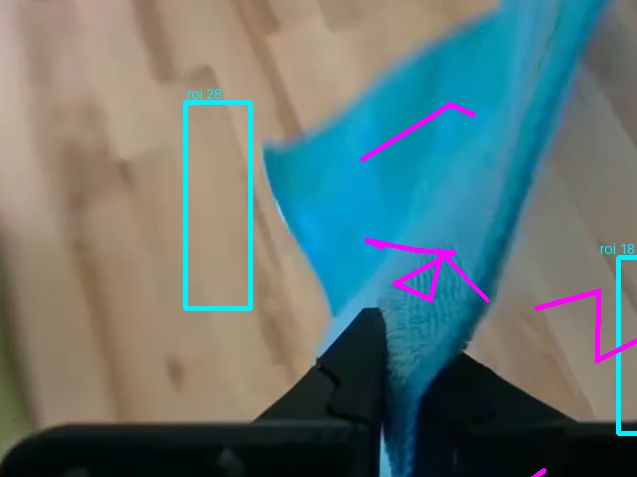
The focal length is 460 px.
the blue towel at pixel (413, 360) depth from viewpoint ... 78 millimetres
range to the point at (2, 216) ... 343 millimetres
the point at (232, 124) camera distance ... 318 millimetres
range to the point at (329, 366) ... 74 millimetres
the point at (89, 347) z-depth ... 300 millimetres
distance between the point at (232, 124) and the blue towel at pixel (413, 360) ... 270 millimetres
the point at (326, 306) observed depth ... 271 millimetres
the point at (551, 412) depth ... 60 millimetres
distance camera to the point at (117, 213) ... 321 millimetres
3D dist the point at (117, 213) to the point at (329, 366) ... 286 millimetres
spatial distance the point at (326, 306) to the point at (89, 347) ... 158 millimetres
